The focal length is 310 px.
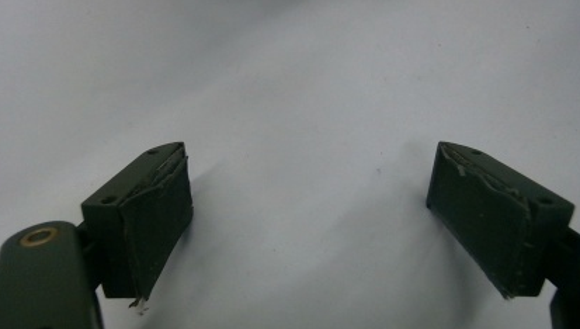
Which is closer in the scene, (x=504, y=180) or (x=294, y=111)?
(x=504, y=180)

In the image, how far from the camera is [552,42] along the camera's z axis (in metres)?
0.135

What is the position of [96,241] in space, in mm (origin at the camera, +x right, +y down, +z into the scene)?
(-39, 16, 62)

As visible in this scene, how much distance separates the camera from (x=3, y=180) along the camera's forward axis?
107 mm

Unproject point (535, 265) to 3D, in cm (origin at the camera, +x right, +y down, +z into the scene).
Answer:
(5.0, 2.0, 6.1)

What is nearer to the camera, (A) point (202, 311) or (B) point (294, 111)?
(A) point (202, 311)

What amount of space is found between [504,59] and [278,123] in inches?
4.05

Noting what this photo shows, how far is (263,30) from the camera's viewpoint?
139 millimetres

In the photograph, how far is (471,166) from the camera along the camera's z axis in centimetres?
7.5

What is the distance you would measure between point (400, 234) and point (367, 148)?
0.032 m

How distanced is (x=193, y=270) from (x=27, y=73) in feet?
0.373

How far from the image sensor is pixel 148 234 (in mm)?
69

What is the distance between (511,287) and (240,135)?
0.297 feet

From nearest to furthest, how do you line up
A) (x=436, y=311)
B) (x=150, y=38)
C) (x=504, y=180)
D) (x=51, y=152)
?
1. (x=504, y=180)
2. (x=436, y=311)
3. (x=51, y=152)
4. (x=150, y=38)

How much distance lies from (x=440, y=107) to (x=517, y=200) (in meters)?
0.067

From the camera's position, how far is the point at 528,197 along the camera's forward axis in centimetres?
6.1

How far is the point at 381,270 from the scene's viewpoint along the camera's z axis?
0.307 feet

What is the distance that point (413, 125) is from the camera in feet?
0.381

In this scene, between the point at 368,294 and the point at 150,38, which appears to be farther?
the point at 150,38

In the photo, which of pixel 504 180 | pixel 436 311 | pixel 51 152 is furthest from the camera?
pixel 51 152

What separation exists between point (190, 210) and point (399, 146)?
77mm

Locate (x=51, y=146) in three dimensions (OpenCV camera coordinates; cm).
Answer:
(-8.9, -0.7, 11.3)

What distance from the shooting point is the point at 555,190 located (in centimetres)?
10.5
